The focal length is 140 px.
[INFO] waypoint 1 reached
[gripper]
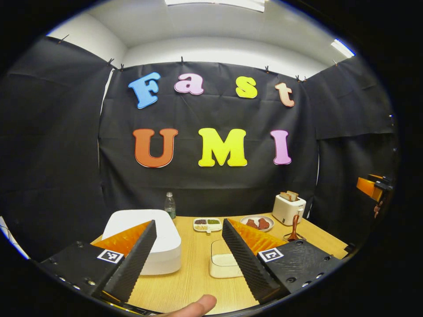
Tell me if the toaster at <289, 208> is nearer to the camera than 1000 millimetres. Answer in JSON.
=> {"result": true}
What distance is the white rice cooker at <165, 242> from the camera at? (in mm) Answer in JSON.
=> {"result_mm": 273}
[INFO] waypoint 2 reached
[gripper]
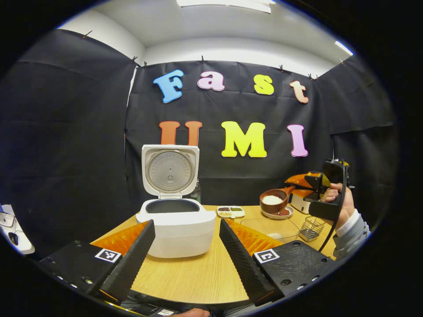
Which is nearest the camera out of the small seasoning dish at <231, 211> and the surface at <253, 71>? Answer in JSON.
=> {"result": "small seasoning dish at <231, 211>"}
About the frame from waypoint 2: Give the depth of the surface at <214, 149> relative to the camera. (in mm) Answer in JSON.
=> {"result_mm": 979}
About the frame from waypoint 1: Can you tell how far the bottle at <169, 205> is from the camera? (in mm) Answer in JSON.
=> {"result_mm": 694}
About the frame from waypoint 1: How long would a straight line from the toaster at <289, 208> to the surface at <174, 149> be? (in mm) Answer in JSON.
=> {"result_mm": 803}
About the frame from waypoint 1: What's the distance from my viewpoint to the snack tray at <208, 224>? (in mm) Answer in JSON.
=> {"result_mm": 695}
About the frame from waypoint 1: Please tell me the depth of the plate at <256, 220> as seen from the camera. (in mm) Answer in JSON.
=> {"result_mm": 725}
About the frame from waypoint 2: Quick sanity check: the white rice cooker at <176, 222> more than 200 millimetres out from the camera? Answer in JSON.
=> {"result": true}
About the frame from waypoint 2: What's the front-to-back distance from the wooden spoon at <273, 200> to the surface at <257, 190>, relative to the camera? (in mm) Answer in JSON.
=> {"result_mm": 661}
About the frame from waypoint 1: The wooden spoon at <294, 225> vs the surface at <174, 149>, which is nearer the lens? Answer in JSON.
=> {"result": "wooden spoon at <294, 225>"}
